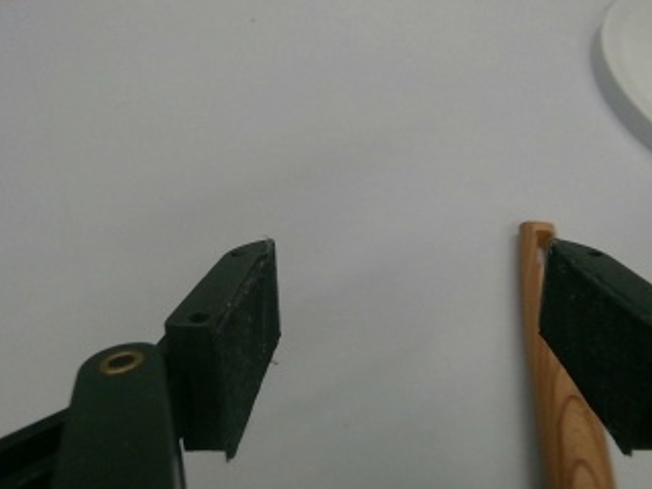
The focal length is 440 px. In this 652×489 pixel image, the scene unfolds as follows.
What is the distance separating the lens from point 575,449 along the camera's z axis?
128mm

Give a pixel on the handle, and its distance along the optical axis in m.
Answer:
[557, 394], 0.139 m

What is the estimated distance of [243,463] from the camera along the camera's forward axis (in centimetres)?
15.1

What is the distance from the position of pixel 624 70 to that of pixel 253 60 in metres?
0.220

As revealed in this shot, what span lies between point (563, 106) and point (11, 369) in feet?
0.942

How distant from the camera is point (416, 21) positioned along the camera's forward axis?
0.921ft

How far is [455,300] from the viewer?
179 mm

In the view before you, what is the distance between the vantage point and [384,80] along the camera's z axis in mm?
252

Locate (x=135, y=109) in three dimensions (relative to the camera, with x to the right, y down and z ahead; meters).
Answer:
(-0.100, -0.072, 0.243)

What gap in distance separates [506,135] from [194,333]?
0.684 ft

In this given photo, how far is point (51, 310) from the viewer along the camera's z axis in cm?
18.4

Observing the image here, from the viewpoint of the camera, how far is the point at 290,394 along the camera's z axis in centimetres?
16.3

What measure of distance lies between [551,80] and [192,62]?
0.211m

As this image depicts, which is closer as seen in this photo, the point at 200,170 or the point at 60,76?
the point at 200,170

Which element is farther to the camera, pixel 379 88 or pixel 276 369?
pixel 379 88

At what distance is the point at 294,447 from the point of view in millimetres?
153

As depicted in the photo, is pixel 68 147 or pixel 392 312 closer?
pixel 392 312

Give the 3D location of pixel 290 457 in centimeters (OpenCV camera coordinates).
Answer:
(-1.2, 7.3, 15.2)
